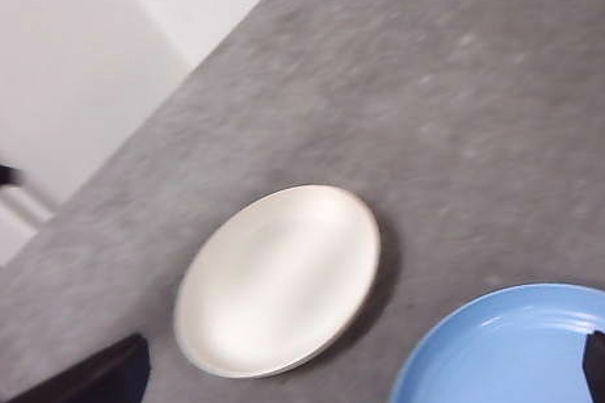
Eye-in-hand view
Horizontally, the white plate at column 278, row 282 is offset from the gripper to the left.
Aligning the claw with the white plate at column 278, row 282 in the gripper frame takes 80 millimetres left and 187 millimetres down.
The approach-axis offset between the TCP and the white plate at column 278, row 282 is 377 millimetres.
